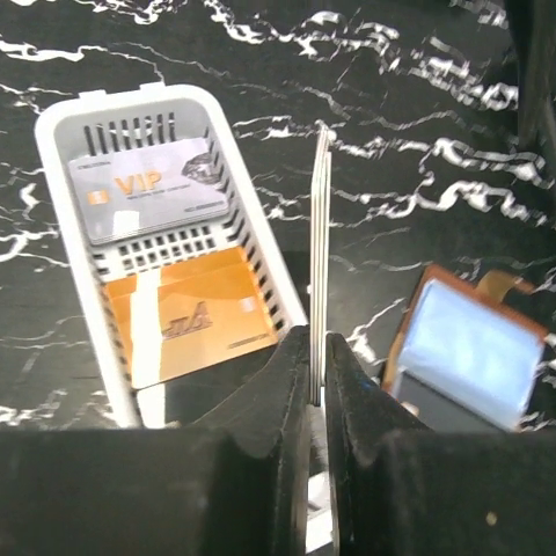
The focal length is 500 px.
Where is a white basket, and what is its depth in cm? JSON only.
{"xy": [96, 124], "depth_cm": 30.2}
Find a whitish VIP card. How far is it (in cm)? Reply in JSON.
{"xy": [147, 190], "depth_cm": 31.2}
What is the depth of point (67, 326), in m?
0.286
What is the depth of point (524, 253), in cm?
39.7
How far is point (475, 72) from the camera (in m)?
0.449
